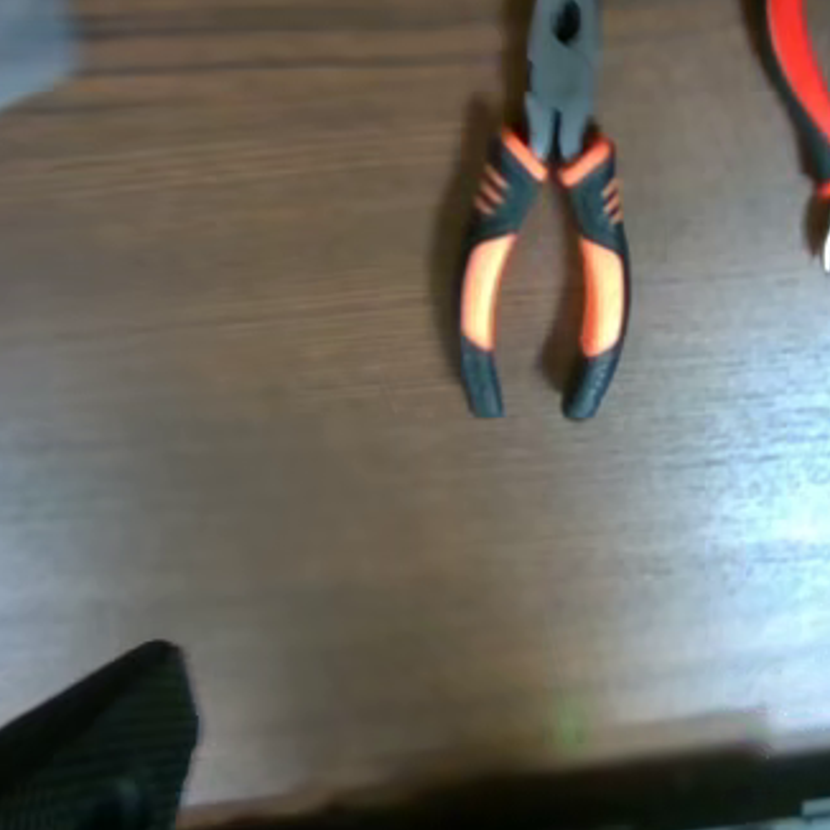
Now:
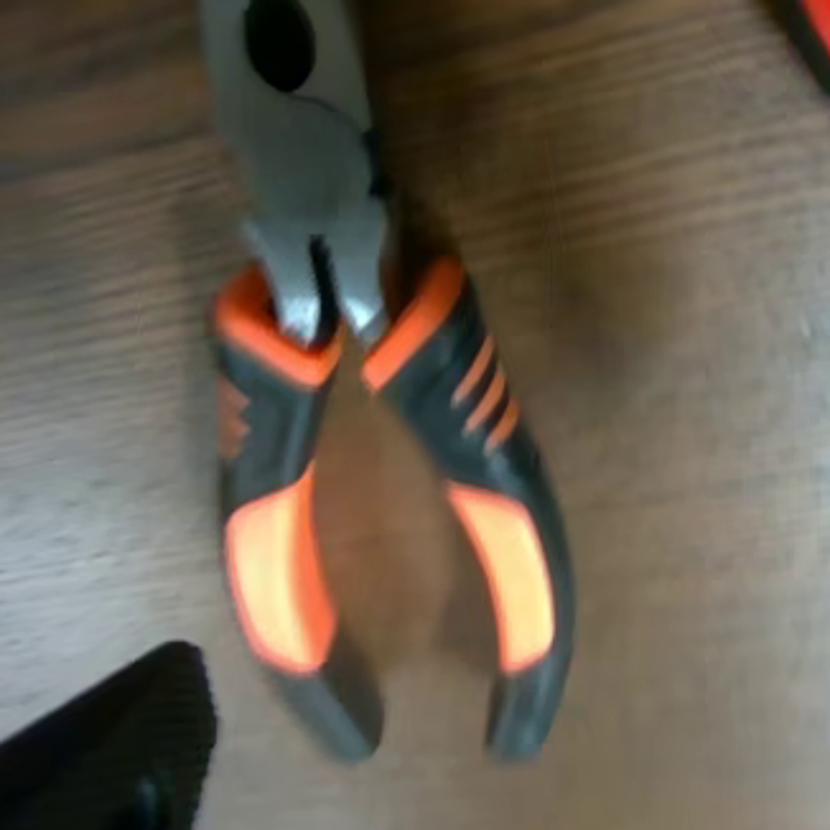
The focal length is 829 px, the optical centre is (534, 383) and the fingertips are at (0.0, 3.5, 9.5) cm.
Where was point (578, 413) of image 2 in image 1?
[640, 227]
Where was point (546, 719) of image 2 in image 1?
[601, 393]
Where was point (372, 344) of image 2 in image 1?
[570, 164]
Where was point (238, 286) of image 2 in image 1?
[511, 124]
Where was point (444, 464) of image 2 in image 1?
[587, 231]
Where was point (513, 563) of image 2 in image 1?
[608, 288]
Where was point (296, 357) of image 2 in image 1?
[534, 163]
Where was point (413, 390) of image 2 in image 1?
[584, 189]
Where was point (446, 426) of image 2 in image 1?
[595, 208]
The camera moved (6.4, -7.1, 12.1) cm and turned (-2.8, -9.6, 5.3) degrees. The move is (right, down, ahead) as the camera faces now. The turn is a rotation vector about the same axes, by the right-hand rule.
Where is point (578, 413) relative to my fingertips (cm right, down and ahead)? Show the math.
Match in image 1: (640, 227)
Lens distortion: small
Without the rotation = (640, 227) rotated by (2.8, 9.6, -5.3) degrees = (770, 162)
Parallax in y = 162 - 413 = -251 px
Pixels from centre = 162 - 383 = -221 px
Depth = (focal length · move down - pixels from centre · move ahead) / parallax = (829 · (-7.1) - (-221) · 12.1) / (-251) = (-5885.9 - (-2674.1)) / (-251) = -3211.8 / (-251) = 12.8 cm
Right of the camera = (x - centre x) · depth / focal length = (578 - 534) · 12.8 / 829 = 0.7 cm
Down from the camera = (y - centre y) · depth / focal length = (413 - 383) · 12.8 / 829 = 0.5 cm
Offset = (right, down, depth) - fingertips = (0.7, 0.5, 12.8) - (0.0, 3.5, 9.5) = (0.7, -3.0, 3.3) cm
Would closing now pinch that exact spot? no
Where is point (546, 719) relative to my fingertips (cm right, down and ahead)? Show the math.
Match in image 1: (601, 393)
Lens distortion: small
Without the rotation = (601, 393) rotated by (2.8, 9.6, -5.3) degrees = (743, 339)
Parallax in y = 339 - 719 = -380 px
Pixels from centre = 339 - 383 = -44 px
Depth = (focal length · move down - pixels from centre · move ahead) / parallax = (829 · (-7.1) - (-44) · 12.1) / (-380) = (-5885.9 - (-532.4)) / (-380) = -5353.5 / (-380) = 14.1 cm
Right of the camera = (x - centre x) · depth / focal length = (546 - 534) · 14.1 / 829 = 0.2 cm
Down from the camera = (y - centre y) · depth / focal length = (719 - 383) · 14.1 / 829 = 5.7 cm
Offset = (right, down, depth) - fingertips = (0.2, 5.7, 14.1) - (0.0, 3.5, 9.5) = (0.2, 2.2, 4.6) cm
Would closing now pinch that exact spot? no
